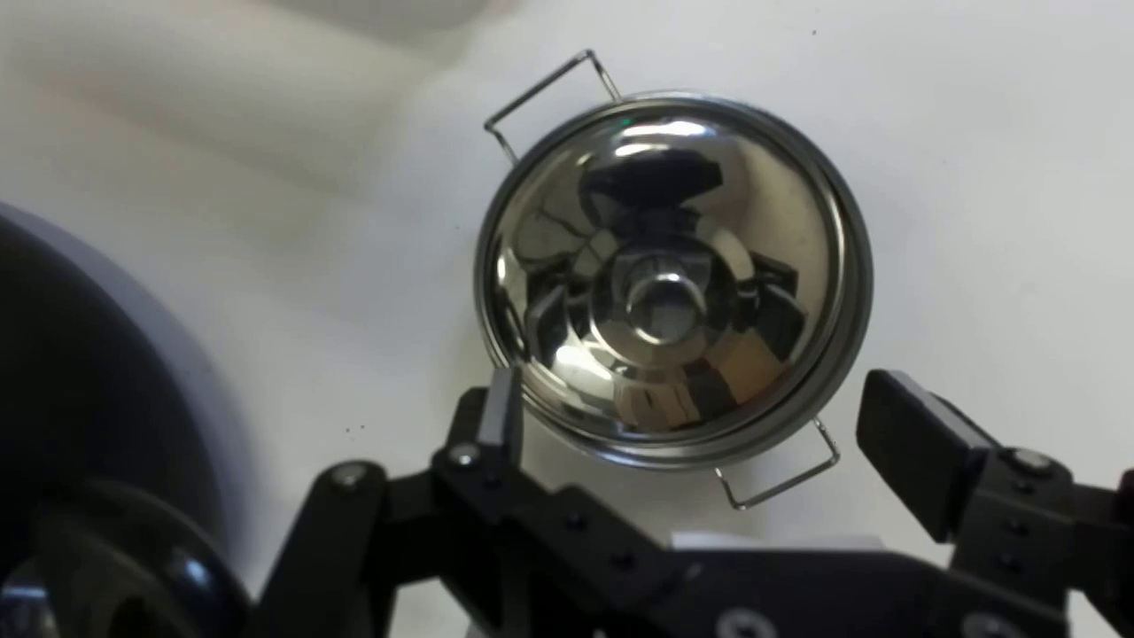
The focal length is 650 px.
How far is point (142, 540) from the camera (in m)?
0.125
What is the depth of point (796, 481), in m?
0.216
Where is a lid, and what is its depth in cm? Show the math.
Location: (663, 251)
Edges: (477, 268), (844, 268)
Apparent size = 844 − 477 = 367 px
Actual size ≈ 9.5 cm
Depth = focal length × actual size ÷ apparent size = 650 × 9.5 ÷ 367 = 16.8 cm
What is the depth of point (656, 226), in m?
0.169
